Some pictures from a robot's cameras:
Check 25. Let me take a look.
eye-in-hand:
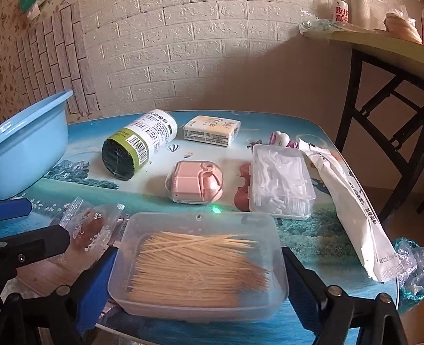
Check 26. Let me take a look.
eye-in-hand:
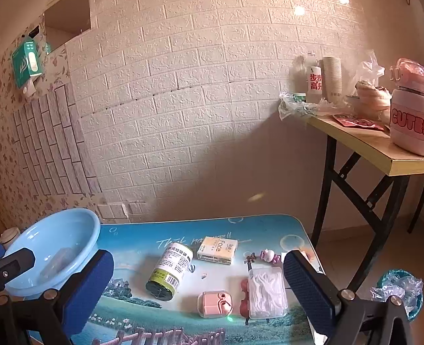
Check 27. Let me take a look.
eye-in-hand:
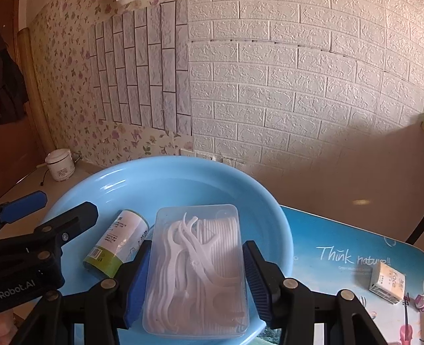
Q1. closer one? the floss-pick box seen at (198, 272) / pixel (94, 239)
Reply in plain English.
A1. For the floss-pick box seen at (198, 272) versus pixel (94, 239), closer to the camera is the floss-pick box seen at (198, 272).

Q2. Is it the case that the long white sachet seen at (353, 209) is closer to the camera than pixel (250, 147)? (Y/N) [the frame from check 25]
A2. Y.

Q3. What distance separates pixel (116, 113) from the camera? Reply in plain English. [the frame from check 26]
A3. From where the picture was taken, pixel (116, 113) is about 30.5 inches away.

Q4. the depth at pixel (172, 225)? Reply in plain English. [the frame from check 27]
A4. From where the picture was taken, pixel (172, 225) is about 4.8 inches away.

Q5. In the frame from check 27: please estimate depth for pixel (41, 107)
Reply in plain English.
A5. The z-distance from the camera to pixel (41, 107) is 52.8 inches.

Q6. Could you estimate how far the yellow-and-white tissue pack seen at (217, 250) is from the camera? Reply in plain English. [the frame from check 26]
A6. The yellow-and-white tissue pack seen at (217, 250) appears at a camera distance of 13.1 inches.

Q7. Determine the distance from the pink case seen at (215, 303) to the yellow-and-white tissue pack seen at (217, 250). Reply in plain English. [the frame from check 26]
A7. The estimated distance from the yellow-and-white tissue pack seen at (217, 250) to the pink case seen at (215, 303) is 4.5 inches.

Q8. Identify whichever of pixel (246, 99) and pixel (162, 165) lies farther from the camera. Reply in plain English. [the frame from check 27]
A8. Between pixel (246, 99) and pixel (162, 165), the greater distance from the camera belongs to pixel (246, 99).

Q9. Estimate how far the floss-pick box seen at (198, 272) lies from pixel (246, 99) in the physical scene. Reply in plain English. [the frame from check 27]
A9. Measured in 3D, the distance from pixel (246, 99) to the floss-pick box seen at (198, 272) is 26.7 inches.

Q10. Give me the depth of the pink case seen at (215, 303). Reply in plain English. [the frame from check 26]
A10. The photo places the pink case seen at (215, 303) at a depth of 8.9 inches.

